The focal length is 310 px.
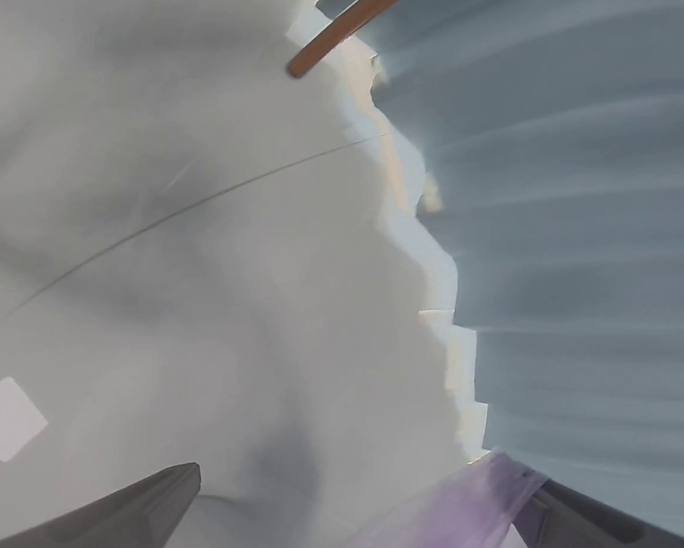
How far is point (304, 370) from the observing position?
355mm

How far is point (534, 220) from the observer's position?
16.53 inches

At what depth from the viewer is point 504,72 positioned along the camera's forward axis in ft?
1.144

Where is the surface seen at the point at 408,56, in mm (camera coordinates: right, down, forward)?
(102, -338, 427)

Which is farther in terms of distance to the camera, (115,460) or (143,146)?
(143,146)

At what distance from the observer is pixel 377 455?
43.5 centimetres

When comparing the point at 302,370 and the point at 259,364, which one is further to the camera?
the point at 302,370

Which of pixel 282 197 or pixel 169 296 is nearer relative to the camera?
pixel 169 296

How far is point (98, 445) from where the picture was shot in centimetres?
18.7

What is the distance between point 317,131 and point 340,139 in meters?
0.045

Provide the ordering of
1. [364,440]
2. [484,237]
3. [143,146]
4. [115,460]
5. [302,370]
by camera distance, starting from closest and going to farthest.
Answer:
[115,460]
[143,146]
[302,370]
[364,440]
[484,237]

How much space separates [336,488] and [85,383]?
0.343 metres

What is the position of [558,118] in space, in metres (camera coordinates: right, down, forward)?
(0.320, -0.241, 0.386)

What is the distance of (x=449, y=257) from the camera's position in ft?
1.994

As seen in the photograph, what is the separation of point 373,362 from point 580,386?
0.431 m

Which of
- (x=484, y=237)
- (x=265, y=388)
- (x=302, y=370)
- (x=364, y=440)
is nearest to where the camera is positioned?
(x=265, y=388)

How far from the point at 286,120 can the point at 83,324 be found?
323 mm

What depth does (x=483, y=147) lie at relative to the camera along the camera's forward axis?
0.469 m

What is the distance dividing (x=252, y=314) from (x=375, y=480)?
0.342 meters

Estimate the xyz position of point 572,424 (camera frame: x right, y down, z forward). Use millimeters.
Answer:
(533, 325, 546)

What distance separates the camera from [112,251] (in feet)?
0.734

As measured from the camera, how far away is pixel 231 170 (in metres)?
0.315

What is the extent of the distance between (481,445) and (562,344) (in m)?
0.348
